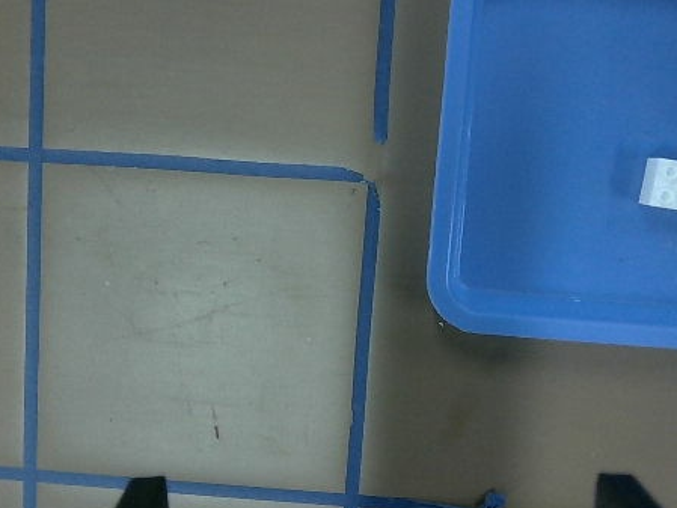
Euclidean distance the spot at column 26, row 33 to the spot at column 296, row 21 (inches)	7.4
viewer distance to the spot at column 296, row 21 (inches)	18.6
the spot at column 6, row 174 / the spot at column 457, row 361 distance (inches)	13.7
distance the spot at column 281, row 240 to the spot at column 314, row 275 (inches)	1.3
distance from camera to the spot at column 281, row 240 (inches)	19.5
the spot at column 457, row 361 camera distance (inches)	19.8
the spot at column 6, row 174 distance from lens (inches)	19.4
